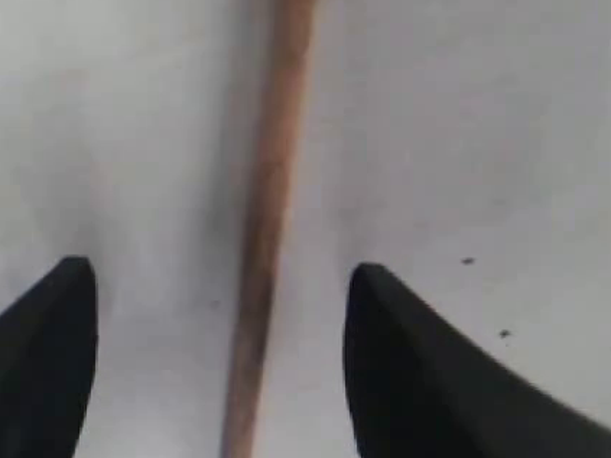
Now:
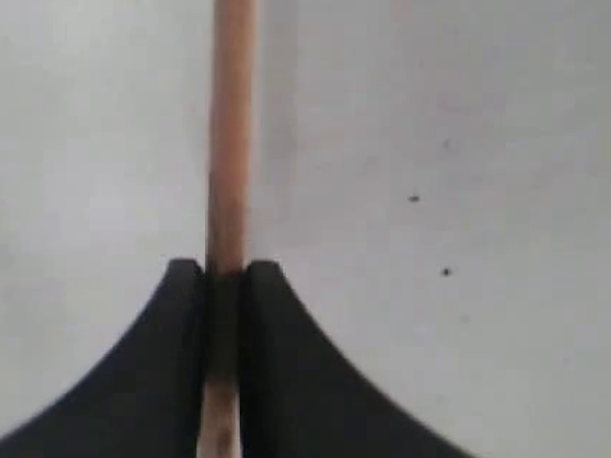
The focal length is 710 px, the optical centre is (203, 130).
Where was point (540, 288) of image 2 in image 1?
[590, 326]
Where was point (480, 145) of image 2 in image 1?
[523, 192]
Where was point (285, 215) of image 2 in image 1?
[325, 288]
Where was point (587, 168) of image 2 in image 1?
out of view
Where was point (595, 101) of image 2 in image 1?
out of view
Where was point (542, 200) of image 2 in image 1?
[587, 239]
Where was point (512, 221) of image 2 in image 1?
[558, 264]
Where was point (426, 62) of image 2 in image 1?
[464, 115]
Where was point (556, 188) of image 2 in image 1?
[601, 226]
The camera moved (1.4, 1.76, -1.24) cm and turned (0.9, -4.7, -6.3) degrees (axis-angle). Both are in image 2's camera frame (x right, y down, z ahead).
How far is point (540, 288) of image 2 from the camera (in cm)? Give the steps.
Same point in image 1: (590, 326)
Lens distortion: small
Without the rotation = (590, 326) rotated by (-0.9, 4.7, 6.3) degrees = (645, 395)
Parallax in y = 395 - 288 = 107 px
Pixels from centre = 395 - 130 = 265 px
Depth = (focal length · move down - pixels from centre · move ahead) / parallax = (710 · 1.76 - 265 · (-1.24)) / 107 = (1249.6 - (-328.6)) / 107 = 1578.2 / 107 = 14.7 cm
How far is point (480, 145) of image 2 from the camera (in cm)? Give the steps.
Same point in image 1: (523, 192)
Lens distortion: small
Without the rotation = (523, 192) rotated by (-0.9, 4.7, 6.3) degrees = (587, 246)
Parallax in x = 587 - 480 = 107 px
Pixels from centre = 587 - 203 = 384 px
Depth = (focal length · move right - pixels from centre · move ahead) / parallax = (710 · 1.4 - 384 · (-1.24)) / 107 = (994 - (-476.16)) / 107 = 1470.16 / 107 = 13.7 cm
